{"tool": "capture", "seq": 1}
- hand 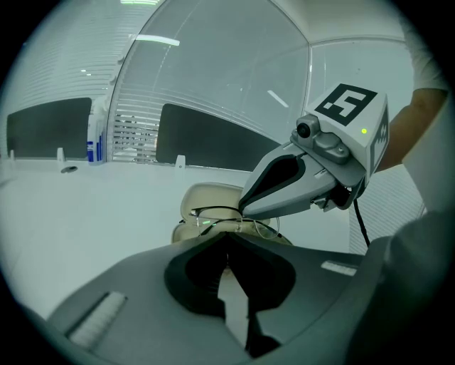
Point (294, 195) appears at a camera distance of 0.09 m.
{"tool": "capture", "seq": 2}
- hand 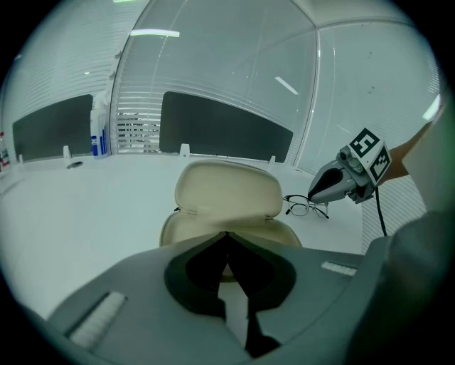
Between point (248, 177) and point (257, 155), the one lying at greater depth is point (257, 155).
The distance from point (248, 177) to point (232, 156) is 0.40 m.
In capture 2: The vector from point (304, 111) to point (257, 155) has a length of 0.59 m.
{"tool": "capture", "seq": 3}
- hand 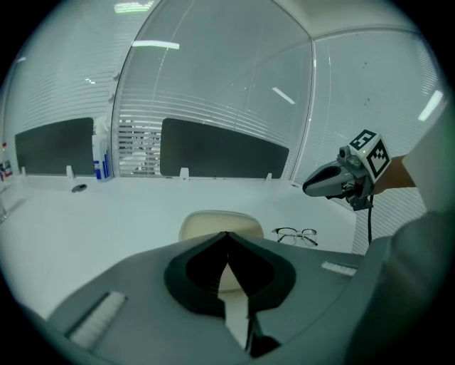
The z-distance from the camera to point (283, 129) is 0.67 m.
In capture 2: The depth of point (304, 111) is 0.67 m.
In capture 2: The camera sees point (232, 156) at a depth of 0.55 m.
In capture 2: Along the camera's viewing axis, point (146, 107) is 0.32 m out.
